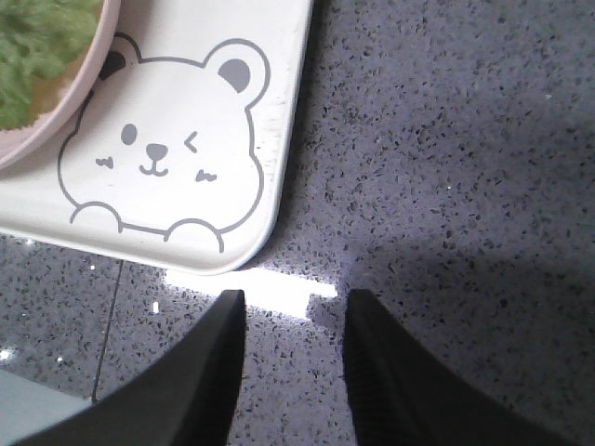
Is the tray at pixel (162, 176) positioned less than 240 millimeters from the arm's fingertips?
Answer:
Yes
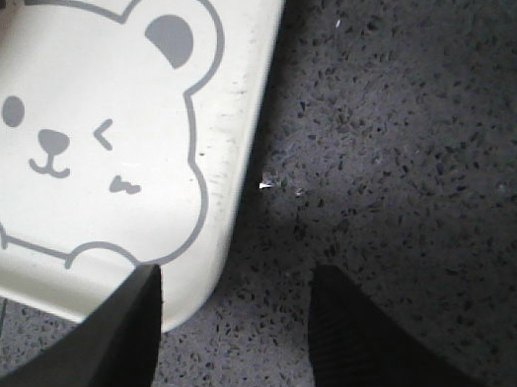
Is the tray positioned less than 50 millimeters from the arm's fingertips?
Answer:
No
